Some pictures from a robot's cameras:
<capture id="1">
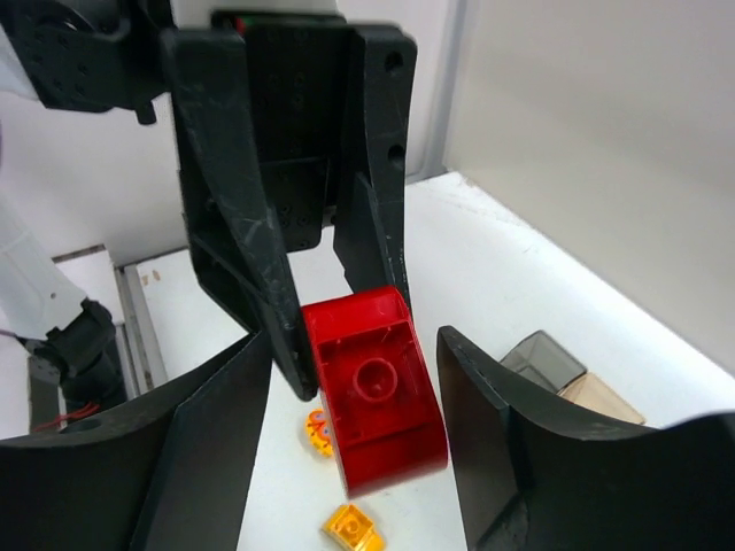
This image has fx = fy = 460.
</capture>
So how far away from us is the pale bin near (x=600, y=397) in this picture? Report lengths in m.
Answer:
About 0.548 meters from the camera.
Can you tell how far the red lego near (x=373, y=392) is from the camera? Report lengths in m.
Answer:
About 0.138 meters.
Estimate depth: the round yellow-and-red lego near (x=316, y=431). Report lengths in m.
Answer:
0.525 meters or so.
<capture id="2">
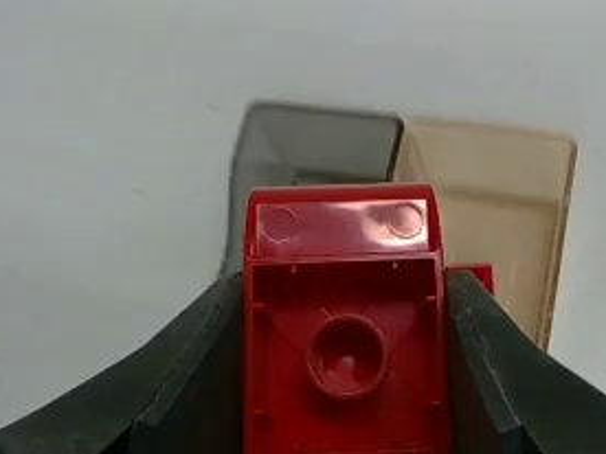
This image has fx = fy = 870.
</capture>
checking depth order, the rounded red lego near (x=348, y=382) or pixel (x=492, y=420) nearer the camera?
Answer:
Pixel (x=492, y=420) is nearer the lens.
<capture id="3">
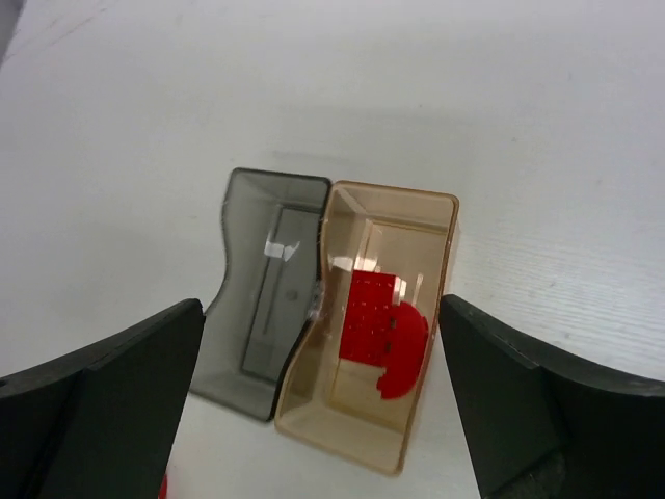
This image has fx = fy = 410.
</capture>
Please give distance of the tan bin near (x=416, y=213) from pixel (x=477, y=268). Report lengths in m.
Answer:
Somewhere around 0.062 meters.
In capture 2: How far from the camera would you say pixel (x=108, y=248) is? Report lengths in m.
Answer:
Depth: 0.496 meters.
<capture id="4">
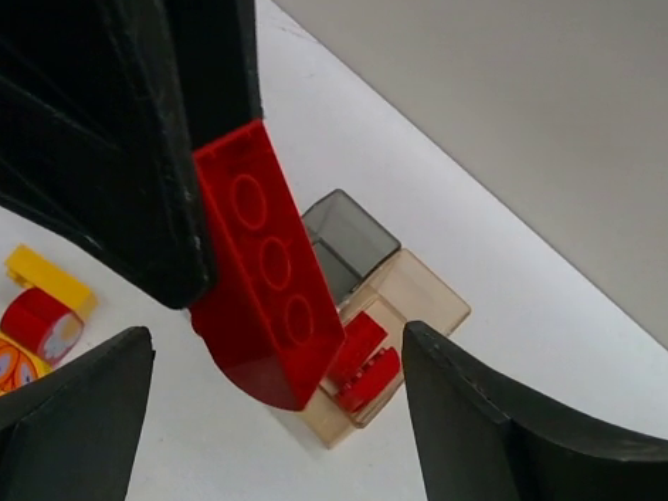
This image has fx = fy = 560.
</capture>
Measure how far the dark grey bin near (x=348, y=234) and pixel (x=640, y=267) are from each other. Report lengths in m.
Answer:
~0.323 meters
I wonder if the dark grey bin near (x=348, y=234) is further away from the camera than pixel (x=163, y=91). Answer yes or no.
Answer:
yes
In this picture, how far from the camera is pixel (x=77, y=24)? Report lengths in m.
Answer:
Maybe 0.091 meters.
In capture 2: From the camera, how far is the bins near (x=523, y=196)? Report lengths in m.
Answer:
Estimated at 0.441 meters.
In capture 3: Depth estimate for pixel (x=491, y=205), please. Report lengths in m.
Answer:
It's 0.288 meters away.
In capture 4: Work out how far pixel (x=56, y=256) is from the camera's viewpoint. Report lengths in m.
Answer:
It's 0.449 meters away.
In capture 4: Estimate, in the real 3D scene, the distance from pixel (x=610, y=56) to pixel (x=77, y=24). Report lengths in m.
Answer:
My estimate is 0.564 meters.
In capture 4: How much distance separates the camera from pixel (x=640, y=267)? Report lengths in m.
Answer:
Close to 0.611 meters.
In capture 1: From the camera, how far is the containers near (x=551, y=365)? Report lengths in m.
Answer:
I'd say 0.603 meters.
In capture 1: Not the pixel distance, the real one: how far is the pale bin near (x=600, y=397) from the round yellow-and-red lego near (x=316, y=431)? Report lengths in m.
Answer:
~0.345 meters
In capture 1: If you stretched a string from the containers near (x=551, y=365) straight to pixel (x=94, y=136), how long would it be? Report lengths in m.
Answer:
Straight line: 0.759 meters.
